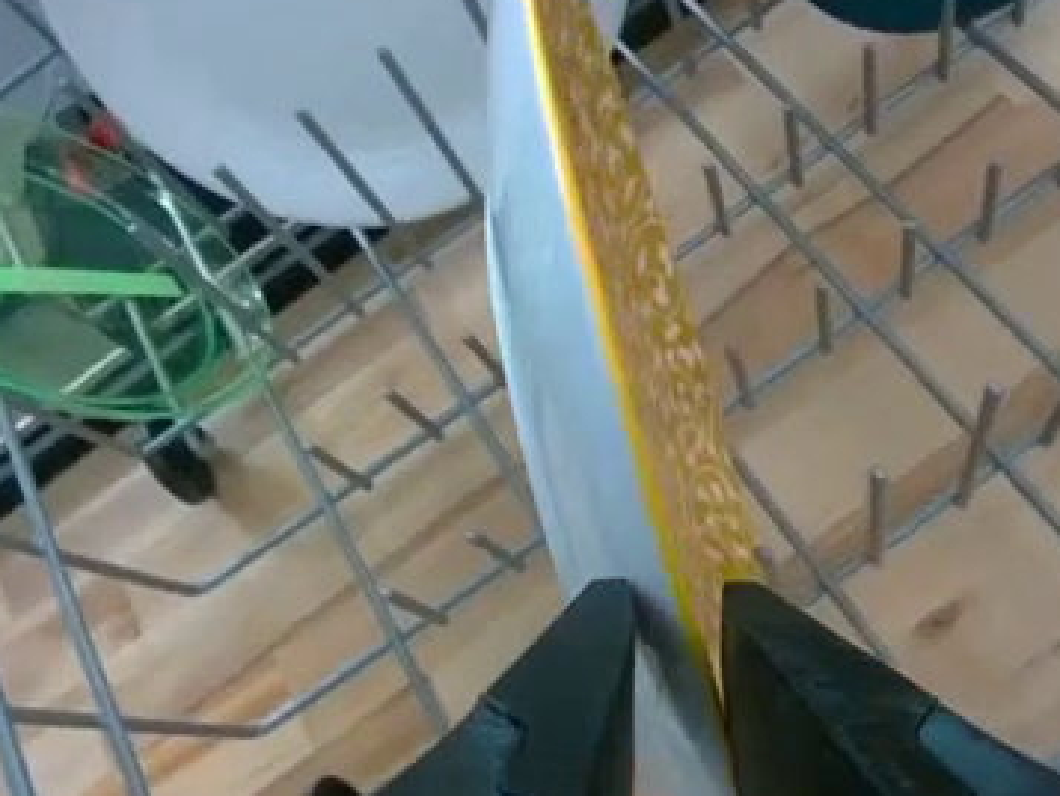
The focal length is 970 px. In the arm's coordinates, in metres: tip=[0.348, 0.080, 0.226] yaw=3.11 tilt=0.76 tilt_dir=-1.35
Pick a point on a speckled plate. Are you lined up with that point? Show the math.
Speckled plate: pixel (613, 381)
Where the gripper would land if lowered vertically: (679, 619)
Error right in the picture: about -0.005 m
Error up in the picture: about 0.023 m
Picture right, in the arm's axes = (cos(yaw), sin(yaw)) = (cos(3.11), sin(3.11)) = (-1.000, 0.032)
Picture up, in the arm's axes = (-sin(yaw), cos(yaw)) = (-0.032, -1.000)
Move = error right * picture right + error up * picture up = -0.005 * (-1.000, 0.032) + 0.023 * (-0.032, -1.000) = (0.004, -0.023) m
Goal = tip + move = (0.348, 0.080) + (0.004, -0.023) = (0.352, 0.057) m
Length of the move = sqrt(0.004^2 + (-0.023)^2) = 0.023 m
Lined up (within 0.02 m)? 0.023 >= 0.02, so no
